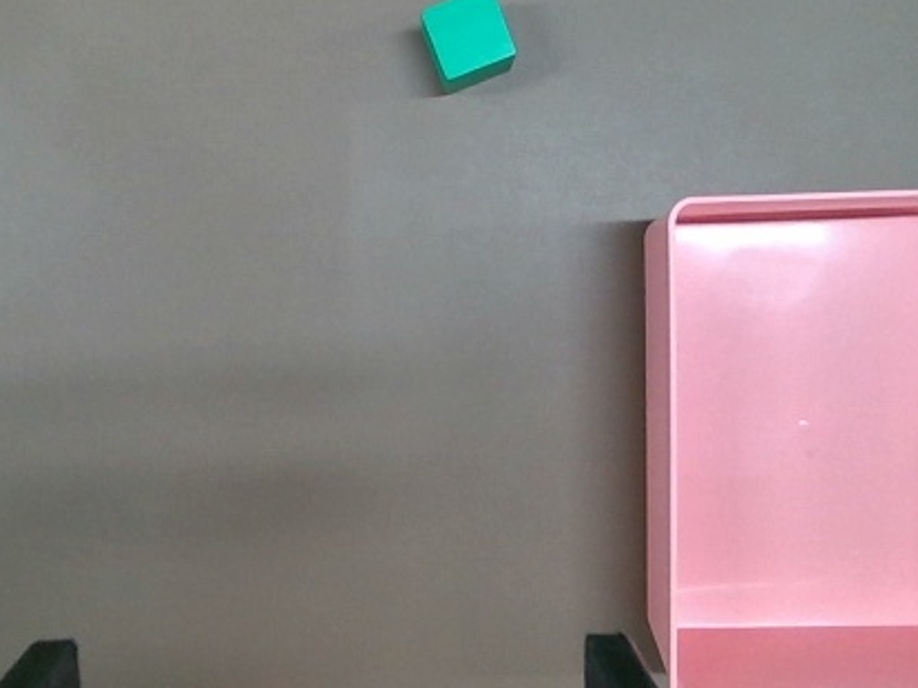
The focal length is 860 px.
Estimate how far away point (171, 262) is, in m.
0.63
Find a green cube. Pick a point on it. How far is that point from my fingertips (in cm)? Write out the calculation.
Where the fingertips would meet: at (333, 649), depth ≈ 16.4 cm
Green cube: at (465, 29), depth ≈ 55.5 cm
Forward = object depth − fingertip depth = 55.5 − 16.4 = 39.1 cm
Right of the fingertips ≈ 6.0 cm
Down from the fingertips ≈ -26.0 cm
Total distance = √(forward² + right² + down²) = √(39.1² + 6.0² + (-26.0)²) = 47.3 cm
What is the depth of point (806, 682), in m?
0.56
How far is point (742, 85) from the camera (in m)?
0.59
